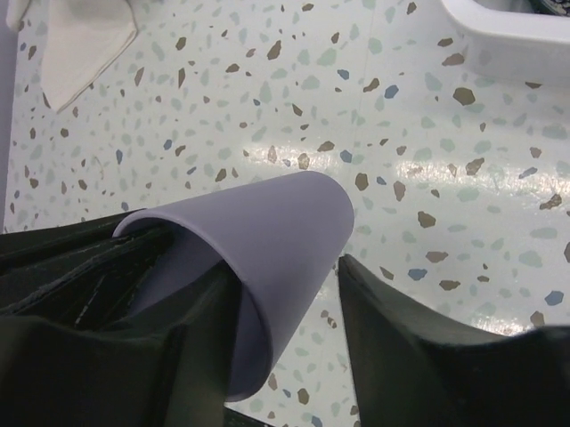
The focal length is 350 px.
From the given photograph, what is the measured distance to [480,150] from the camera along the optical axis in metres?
0.339

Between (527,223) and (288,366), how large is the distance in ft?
0.977

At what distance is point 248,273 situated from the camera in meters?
0.119

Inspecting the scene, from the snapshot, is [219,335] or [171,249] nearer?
[219,335]

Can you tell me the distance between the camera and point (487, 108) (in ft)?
1.101

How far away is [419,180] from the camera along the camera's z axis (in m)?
0.360

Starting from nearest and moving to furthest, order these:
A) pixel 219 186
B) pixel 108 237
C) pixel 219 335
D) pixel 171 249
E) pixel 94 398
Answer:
pixel 94 398
pixel 219 335
pixel 108 237
pixel 171 249
pixel 219 186

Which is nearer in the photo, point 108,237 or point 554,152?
point 108,237

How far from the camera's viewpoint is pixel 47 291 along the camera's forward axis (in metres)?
0.115

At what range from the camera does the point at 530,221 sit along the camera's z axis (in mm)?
325

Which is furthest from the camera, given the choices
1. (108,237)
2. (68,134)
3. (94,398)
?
(68,134)

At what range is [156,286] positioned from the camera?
166 millimetres

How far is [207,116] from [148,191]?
0.136 metres

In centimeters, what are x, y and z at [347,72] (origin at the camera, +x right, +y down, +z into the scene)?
(6.1, -16.1, 38.4)

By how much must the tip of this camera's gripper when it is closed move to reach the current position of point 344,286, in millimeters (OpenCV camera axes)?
(21, 7, -20)

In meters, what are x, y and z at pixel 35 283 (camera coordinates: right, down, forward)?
(-0.083, 0.021, 0.112)

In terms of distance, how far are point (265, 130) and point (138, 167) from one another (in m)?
0.202

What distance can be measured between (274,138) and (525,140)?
0.846 feet

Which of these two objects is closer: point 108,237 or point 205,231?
point 205,231

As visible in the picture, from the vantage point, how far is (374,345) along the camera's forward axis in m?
0.084

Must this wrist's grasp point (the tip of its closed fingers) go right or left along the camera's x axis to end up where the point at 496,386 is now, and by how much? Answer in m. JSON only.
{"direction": "right", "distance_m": 0.025}

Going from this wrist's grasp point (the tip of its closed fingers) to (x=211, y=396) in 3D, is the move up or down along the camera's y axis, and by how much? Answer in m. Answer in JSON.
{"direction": "down", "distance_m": 0.031}

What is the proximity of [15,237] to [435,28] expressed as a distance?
389 mm

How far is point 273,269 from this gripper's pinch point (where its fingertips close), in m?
0.021

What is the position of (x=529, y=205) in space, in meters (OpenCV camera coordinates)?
(0.223, -0.012, 0.325)

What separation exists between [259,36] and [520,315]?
0.415 metres

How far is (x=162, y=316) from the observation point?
0.082 meters
